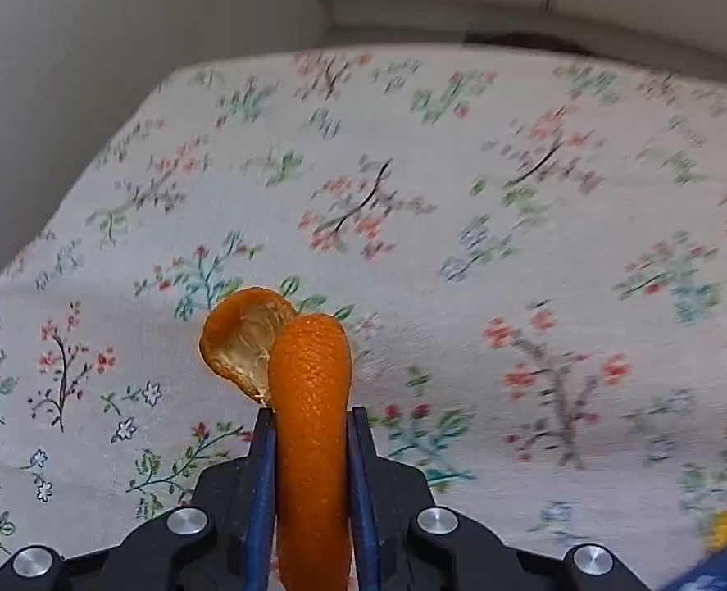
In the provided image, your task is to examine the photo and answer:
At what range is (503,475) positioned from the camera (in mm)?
157

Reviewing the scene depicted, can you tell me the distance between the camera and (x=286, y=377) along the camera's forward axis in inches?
4.51

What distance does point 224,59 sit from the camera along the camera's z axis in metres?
0.612

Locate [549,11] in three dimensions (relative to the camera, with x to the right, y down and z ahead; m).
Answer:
(0.308, -0.450, 0.678)

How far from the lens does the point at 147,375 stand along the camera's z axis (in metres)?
0.189

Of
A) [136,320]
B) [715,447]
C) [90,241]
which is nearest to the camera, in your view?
[715,447]

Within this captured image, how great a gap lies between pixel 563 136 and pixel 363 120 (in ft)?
0.334

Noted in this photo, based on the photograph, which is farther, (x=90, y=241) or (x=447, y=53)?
(x=447, y=53)

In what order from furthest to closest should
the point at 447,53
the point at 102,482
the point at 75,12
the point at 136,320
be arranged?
the point at 75,12 > the point at 447,53 > the point at 136,320 > the point at 102,482

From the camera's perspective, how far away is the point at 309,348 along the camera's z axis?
0.120 meters

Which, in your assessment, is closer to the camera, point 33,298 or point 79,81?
point 33,298

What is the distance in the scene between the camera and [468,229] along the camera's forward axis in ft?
0.667

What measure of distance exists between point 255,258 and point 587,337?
0.137m

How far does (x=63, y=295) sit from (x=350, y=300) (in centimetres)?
14.5

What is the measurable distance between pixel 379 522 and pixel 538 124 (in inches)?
8.43

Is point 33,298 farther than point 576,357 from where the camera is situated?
Yes

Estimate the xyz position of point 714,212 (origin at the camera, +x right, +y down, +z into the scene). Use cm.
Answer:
(17.0, -3.9, 19.8)

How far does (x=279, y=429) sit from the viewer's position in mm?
109

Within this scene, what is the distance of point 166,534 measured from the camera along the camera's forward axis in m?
0.071

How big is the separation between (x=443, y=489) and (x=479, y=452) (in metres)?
0.018

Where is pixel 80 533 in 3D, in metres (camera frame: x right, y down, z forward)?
(-0.106, 0.092, 0.156)

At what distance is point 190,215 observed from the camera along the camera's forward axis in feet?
0.766

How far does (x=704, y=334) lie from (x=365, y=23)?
85.8cm
